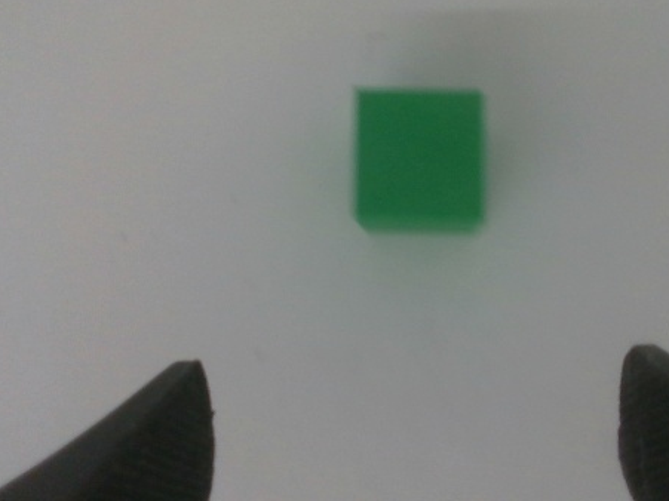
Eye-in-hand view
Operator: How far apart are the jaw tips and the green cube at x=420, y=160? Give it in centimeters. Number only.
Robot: 14.7
